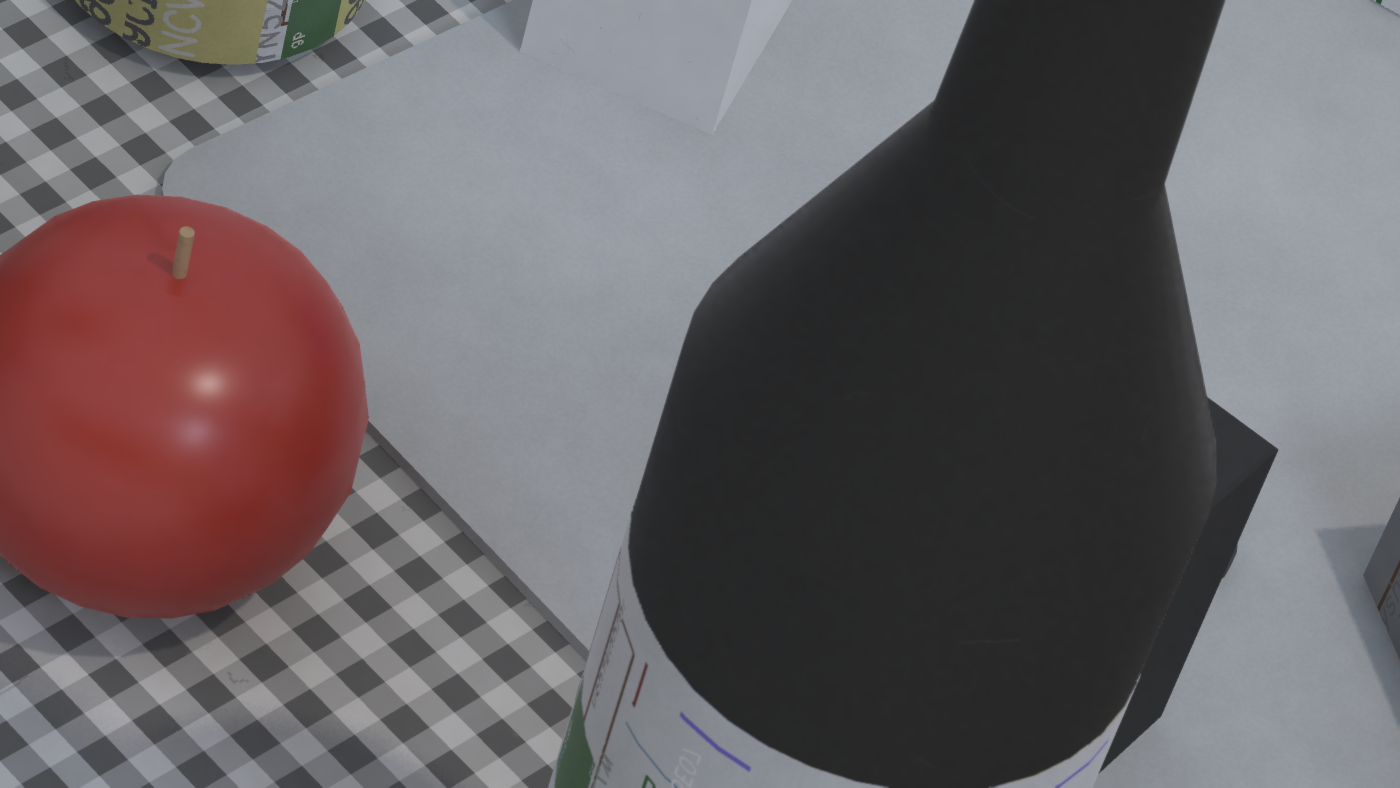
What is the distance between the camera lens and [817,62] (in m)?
1.01

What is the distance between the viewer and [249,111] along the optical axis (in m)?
0.98

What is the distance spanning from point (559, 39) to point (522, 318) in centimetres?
6.8

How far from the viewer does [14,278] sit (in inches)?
33.79

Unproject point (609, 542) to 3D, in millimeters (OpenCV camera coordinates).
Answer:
(-16, 27, 920)

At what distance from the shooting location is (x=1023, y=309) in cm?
65.9

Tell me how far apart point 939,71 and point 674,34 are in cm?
6.6

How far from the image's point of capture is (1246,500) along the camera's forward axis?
2.849 feet

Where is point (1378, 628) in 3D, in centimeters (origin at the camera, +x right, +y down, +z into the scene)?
(12.5, 4.3, 94.4)

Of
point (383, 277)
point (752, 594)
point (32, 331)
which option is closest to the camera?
point (752, 594)

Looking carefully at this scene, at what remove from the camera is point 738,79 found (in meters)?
1.00

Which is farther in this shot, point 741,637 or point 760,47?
point 760,47

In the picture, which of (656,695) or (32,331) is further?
(32,331)

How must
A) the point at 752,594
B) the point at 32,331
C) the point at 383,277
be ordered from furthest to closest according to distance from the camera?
the point at 383,277 > the point at 32,331 > the point at 752,594

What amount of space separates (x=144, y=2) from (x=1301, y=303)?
231mm

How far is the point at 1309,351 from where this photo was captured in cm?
98.8

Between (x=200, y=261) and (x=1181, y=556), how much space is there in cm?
22.4

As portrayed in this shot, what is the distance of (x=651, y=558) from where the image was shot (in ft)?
2.33

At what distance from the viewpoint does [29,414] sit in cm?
84.6

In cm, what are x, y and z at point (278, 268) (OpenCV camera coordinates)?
(-7.1, -2.1, 86.4)

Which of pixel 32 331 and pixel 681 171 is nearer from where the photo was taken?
pixel 32 331

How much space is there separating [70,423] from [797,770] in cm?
18.7
